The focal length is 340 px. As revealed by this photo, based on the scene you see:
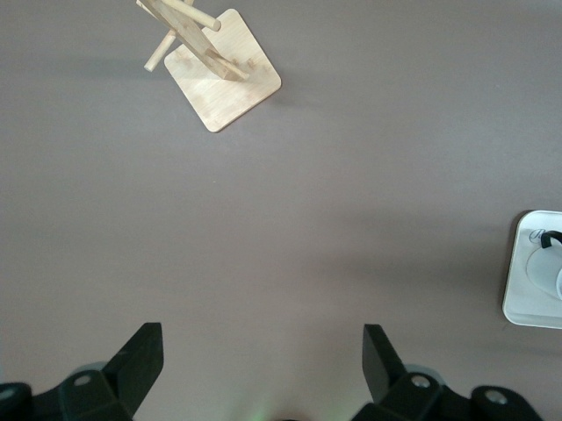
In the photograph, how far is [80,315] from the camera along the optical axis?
0.70 meters

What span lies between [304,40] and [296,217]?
12.57 inches

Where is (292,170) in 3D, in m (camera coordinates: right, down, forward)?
(0.017, -0.081, 0.635)

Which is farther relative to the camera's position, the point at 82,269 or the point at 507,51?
the point at 82,269

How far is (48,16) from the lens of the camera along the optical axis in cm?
62.3

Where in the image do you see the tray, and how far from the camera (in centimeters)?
[526, 307], 63.9 centimeters

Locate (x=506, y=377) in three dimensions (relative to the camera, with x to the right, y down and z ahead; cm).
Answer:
(43.9, 32.3, 66.6)

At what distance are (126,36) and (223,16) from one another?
186 millimetres

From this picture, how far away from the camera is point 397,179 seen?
0.63 meters

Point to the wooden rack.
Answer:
(224, 79)

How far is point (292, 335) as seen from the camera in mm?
682

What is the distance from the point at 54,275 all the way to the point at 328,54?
27.34 inches

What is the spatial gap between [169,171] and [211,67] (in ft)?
0.70

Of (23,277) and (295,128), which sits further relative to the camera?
(23,277)

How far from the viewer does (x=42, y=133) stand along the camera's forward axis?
65.5cm

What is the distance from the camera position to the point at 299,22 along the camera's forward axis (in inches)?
23.52

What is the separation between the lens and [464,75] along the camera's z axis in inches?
23.35

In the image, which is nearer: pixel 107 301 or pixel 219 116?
pixel 219 116

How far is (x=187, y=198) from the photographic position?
65.5 cm
